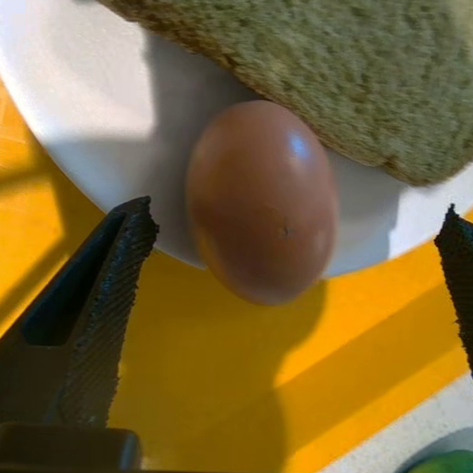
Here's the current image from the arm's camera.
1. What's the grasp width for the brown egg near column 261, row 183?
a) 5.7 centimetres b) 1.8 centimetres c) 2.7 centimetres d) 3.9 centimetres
d)
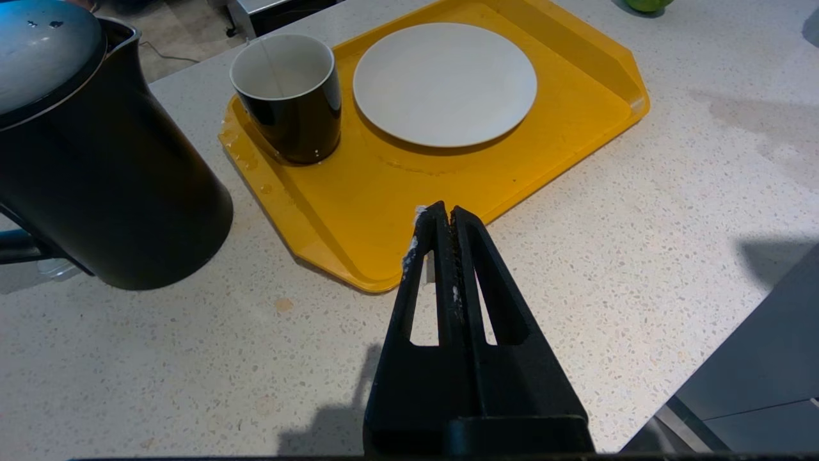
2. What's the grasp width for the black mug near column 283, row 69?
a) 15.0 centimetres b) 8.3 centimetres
b)
